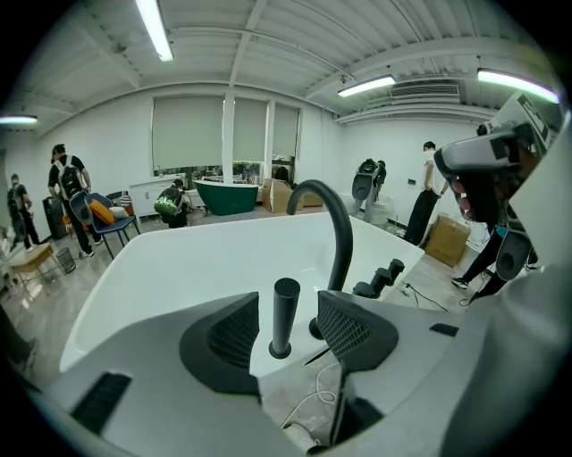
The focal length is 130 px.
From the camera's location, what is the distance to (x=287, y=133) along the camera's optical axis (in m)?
2.894

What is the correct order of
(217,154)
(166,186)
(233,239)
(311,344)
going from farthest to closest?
1. (217,154)
2. (166,186)
3. (233,239)
4. (311,344)

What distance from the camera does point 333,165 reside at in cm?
378.4

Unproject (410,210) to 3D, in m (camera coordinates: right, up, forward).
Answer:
(2.670, 0.389, 2.328)

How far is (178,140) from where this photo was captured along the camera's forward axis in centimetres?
193.3

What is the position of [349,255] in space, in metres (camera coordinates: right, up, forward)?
(0.084, -0.037, 0.171)

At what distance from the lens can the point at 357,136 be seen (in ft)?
10.071

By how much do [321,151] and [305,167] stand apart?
27.59 inches

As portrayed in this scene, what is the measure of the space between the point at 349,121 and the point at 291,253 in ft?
14.108

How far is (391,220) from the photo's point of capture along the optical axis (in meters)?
2.779

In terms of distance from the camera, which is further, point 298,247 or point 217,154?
point 217,154

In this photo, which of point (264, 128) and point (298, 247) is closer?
point (298, 247)

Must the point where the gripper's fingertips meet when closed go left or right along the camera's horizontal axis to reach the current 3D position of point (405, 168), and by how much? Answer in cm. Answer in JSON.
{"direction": "right", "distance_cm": 256.2}

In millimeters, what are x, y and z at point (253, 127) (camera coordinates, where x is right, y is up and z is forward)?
(-737, 2205, 2507)

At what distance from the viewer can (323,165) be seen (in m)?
3.625

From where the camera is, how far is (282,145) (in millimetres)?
2973

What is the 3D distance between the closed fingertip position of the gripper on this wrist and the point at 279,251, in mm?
776

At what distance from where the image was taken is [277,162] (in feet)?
10.350

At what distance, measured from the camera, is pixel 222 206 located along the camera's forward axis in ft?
7.335

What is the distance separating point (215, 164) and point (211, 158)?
0.160 m

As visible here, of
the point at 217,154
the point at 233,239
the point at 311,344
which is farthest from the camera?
the point at 217,154

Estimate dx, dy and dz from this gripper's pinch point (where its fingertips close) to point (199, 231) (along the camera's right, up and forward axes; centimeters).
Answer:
(-45.9, 3.5, 51.9)

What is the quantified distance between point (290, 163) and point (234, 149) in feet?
4.725

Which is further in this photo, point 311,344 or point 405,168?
point 405,168

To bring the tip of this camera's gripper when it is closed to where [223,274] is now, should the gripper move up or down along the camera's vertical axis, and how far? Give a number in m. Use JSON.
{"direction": "down", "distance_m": 0.224}

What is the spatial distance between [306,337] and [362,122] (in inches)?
176.79

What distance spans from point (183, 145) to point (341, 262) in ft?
10.700
